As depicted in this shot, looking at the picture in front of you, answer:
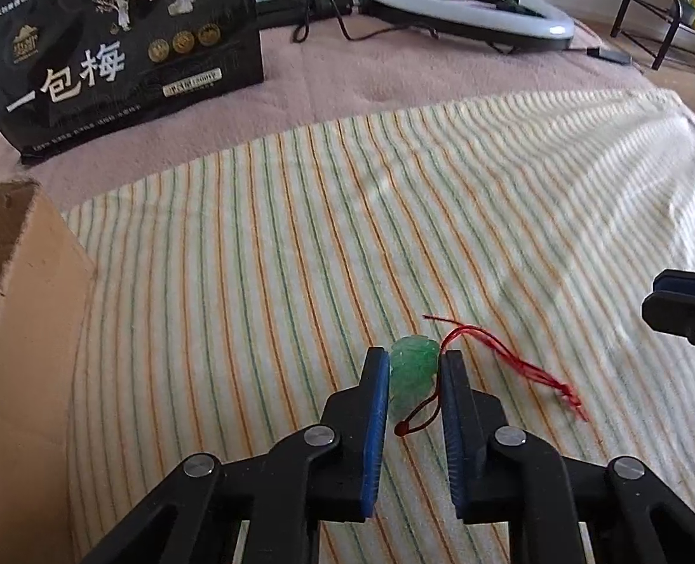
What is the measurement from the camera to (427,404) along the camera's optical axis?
0.14 m

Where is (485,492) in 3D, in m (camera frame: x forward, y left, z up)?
(0.065, -0.025, -0.042)

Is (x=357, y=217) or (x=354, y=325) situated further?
(x=357, y=217)

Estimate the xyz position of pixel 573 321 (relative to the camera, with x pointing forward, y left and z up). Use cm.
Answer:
(15.8, -10.3, -1.9)

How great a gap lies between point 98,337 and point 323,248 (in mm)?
120

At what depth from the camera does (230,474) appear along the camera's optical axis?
75mm

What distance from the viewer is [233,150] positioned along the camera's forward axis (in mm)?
222

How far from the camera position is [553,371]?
0.15m

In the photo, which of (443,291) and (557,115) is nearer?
(443,291)

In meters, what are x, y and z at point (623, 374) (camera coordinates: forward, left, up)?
(0.144, -0.124, -0.045)

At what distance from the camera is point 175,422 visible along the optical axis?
0.14m

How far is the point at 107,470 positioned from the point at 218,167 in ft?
0.56

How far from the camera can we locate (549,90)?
27.9 centimetres

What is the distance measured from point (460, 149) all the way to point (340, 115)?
0.282 ft

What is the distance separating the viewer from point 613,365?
146mm

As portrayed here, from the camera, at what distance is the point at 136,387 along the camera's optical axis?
0.484 ft

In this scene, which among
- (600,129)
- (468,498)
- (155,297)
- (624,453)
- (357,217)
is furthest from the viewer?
(600,129)

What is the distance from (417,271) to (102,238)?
6.86 inches

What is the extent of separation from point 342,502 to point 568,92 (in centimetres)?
34.9

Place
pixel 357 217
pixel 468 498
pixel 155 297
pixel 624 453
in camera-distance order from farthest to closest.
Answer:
1. pixel 357 217
2. pixel 155 297
3. pixel 624 453
4. pixel 468 498

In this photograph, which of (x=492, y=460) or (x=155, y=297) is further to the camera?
(x=155, y=297)

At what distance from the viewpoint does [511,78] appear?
0.29m

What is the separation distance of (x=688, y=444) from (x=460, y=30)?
1.226ft
